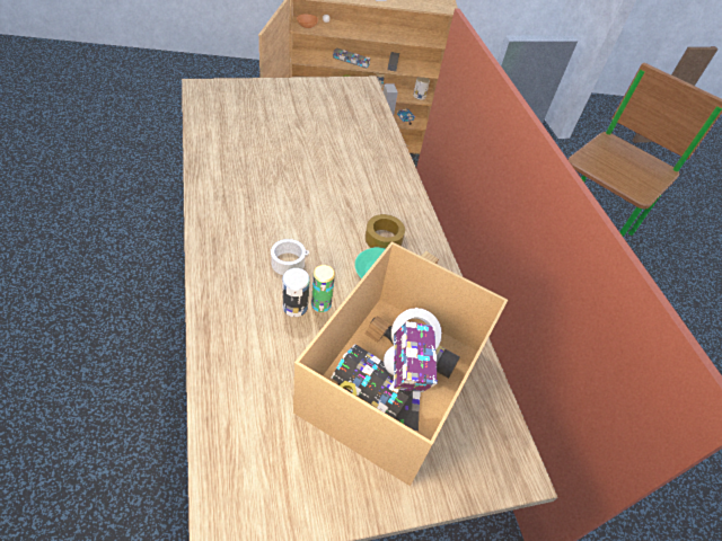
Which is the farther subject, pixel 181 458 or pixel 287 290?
pixel 181 458

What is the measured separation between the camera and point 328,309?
54.97 inches

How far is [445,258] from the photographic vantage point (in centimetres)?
157.0

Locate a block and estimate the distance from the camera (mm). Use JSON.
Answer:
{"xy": [377, 329], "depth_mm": 1287}

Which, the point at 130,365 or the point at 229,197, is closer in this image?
the point at 229,197

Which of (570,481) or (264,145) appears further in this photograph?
(264,145)

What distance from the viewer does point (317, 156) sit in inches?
71.34

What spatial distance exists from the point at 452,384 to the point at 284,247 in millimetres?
587

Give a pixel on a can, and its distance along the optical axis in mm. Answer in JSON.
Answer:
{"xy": [323, 289], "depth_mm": 1317}

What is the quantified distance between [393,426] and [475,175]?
4.133 feet

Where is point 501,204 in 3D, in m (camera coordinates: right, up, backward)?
(0.482, 0.226, -1.841)

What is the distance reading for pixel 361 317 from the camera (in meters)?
1.35

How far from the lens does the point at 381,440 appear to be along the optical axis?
1.06 meters

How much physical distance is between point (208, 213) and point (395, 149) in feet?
2.28

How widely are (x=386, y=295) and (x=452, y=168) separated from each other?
98.0 cm

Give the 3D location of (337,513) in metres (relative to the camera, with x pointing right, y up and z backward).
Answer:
(-0.047, -0.490, -1.081)

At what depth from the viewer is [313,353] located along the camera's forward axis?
110.7 centimetres

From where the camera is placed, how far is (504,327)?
1901mm

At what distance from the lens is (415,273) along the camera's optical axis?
130.2 cm

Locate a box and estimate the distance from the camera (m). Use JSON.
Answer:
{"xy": [414, 357], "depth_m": 1.076}
